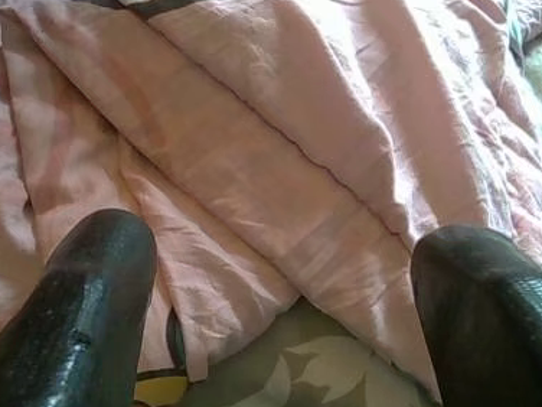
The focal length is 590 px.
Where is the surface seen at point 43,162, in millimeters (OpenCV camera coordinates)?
(-116, -21, 287)

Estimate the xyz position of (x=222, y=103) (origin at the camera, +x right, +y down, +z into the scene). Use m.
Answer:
(-0.026, -0.053, 0.304)

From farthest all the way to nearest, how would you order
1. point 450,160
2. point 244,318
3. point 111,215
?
point 450,160 > point 244,318 > point 111,215

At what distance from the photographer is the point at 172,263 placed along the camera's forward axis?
0.28 metres

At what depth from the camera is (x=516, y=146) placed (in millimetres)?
389

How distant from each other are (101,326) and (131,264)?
1.9 cm

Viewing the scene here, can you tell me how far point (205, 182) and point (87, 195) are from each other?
6.0 cm

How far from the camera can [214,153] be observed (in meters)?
0.30

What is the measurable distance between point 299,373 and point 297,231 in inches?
3.07

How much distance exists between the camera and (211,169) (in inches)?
11.79

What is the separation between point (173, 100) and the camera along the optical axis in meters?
0.30

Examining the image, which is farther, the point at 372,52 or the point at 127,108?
the point at 372,52

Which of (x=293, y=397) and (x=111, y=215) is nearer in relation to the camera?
(x=111, y=215)

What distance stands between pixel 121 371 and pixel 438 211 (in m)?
0.27

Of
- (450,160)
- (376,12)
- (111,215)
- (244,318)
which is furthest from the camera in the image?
(376,12)

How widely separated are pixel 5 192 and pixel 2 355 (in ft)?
0.78

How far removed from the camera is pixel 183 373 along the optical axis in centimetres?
26.9

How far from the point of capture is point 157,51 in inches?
11.96

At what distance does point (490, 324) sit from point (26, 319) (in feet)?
0.19

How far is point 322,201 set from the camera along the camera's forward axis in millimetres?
302

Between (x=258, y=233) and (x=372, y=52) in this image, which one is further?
(x=372, y=52)

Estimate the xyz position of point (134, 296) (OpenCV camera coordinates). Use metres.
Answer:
(-0.020, 0.014, 0.085)

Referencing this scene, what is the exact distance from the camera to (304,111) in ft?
0.99
